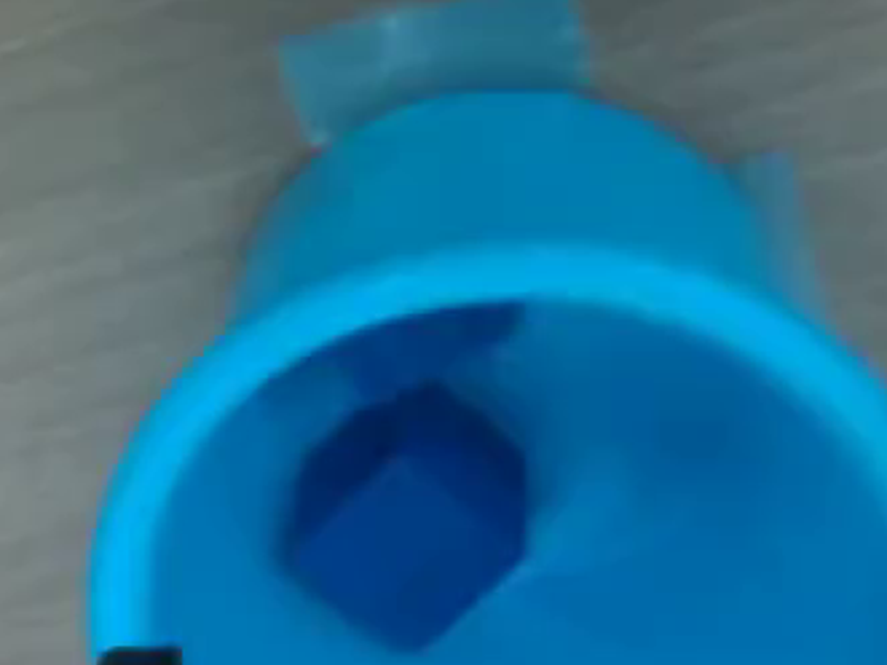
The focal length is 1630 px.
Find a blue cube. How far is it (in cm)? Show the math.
Pixel: (408, 497)
Edge pixels: (322, 600), (494, 427)
Size in the image = √((494 - 322)² + (600 - 427)²) = 244 px
True size ≈ 3.7 cm
Depth = focal length · true size / size in the image = 1630 · 3.7 / 244 = 24.7 cm
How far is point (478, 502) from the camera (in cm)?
24.2
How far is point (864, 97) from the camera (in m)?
0.239
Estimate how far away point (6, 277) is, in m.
0.261
